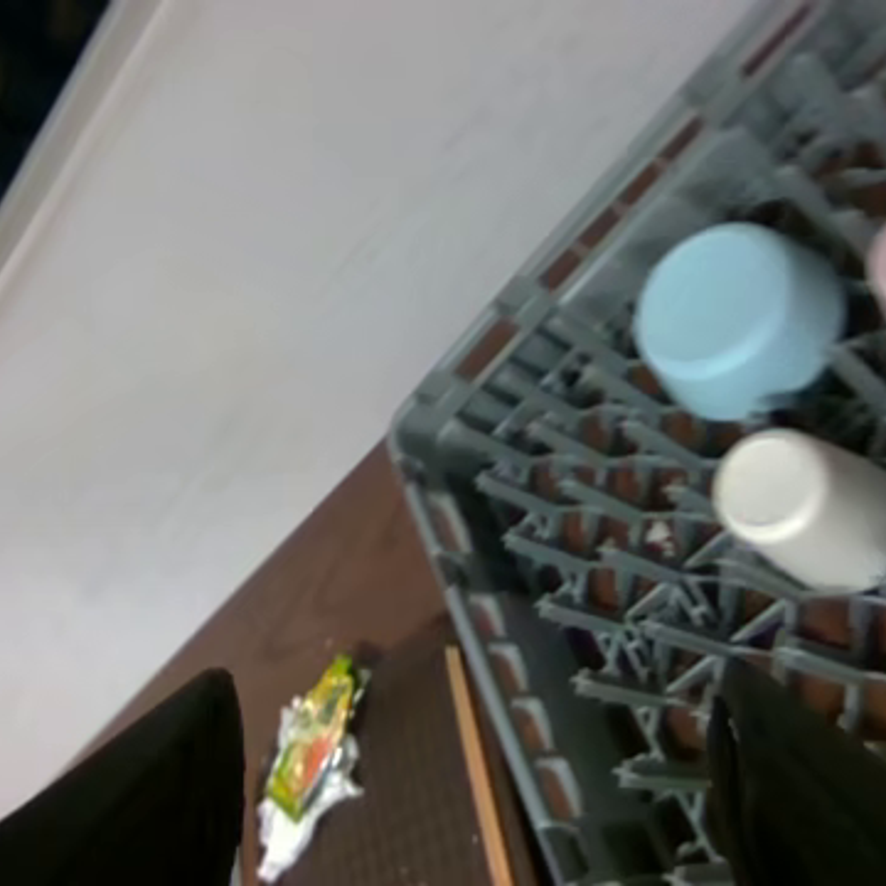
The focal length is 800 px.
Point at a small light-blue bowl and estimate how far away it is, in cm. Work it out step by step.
Location: (742, 311)
Endpoints: (691, 411), (779, 235)
Size in pixels = sqrt((779 - 691)^2 + (411 - 235)^2) = 197 px
True size ≈ 10.9 cm
Distance from the camera = focal length * true size / size in pixels = 800 * 10.9 / 197 = 44.3 cm
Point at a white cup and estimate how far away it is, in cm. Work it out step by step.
Location: (818, 508)
Endpoints: (781, 567), (846, 454)
Size in pixels = sqrt((846 - 781)^2 + (567 - 454)^2) = 130 px
True size ≈ 6.1 cm
Distance from the camera = focal length * true size / size in pixels = 800 * 6.1 / 130 = 37.5 cm
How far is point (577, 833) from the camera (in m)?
0.421
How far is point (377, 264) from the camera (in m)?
0.653
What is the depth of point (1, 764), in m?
1.047
